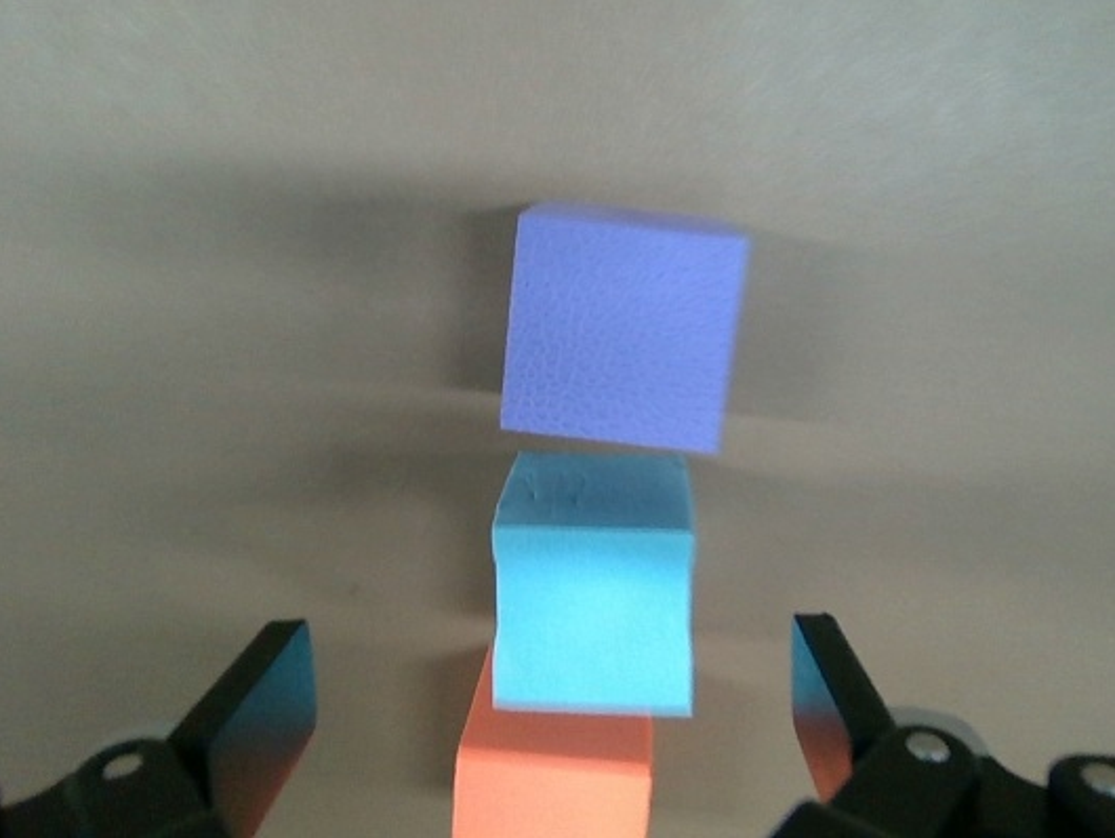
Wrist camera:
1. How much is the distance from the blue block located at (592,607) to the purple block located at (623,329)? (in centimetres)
7.6
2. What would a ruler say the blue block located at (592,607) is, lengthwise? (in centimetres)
7.5
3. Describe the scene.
Three colored blocks, purple, light blue and orange, are lined up on a plain grey-beige surface. Two black gripper fingers reach in from the lower left and lower right, on either side of the line. Soft shadows fall to both sides of the blocks.
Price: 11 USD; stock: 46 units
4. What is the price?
The price is 11 USD.
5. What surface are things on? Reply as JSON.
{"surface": "plain grey-beige surface"}
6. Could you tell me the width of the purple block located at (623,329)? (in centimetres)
6.1
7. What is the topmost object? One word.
Block
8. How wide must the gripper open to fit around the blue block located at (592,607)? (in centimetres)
5.4
